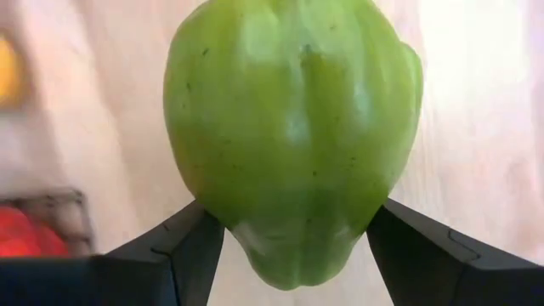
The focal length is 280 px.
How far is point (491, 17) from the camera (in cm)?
13.4
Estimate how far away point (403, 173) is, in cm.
15.2
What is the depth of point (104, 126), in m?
0.176
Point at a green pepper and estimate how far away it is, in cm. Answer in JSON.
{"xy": [293, 137], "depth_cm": 6.3}
